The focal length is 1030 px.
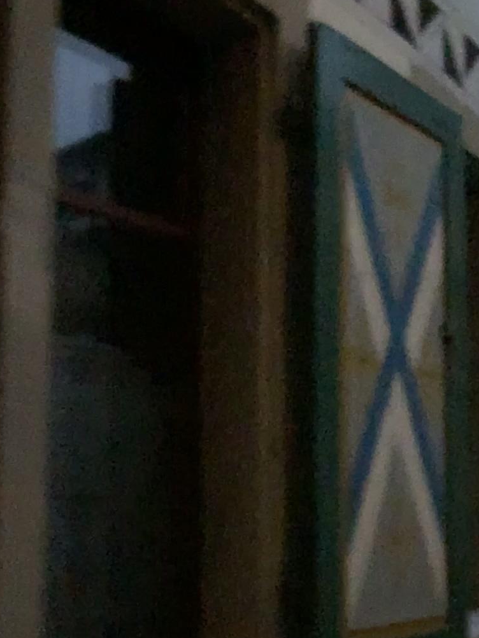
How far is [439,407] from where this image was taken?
116 inches

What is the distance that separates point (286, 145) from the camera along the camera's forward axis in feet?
7.92

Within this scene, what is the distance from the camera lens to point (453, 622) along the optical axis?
278 cm

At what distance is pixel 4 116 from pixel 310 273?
36.0 inches

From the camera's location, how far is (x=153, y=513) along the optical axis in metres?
2.33

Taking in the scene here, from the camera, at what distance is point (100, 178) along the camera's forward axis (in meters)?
2.71

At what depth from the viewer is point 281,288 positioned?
238 cm

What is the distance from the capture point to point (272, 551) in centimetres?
226

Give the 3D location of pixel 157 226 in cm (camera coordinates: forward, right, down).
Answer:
(247, -20, -22)

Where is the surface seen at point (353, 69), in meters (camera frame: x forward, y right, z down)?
(2.58, 0.27, -0.61)

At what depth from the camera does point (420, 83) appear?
3.20m

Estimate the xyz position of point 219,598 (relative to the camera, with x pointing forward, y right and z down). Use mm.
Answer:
(2261, -43, 620)

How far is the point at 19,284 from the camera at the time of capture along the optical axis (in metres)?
1.66
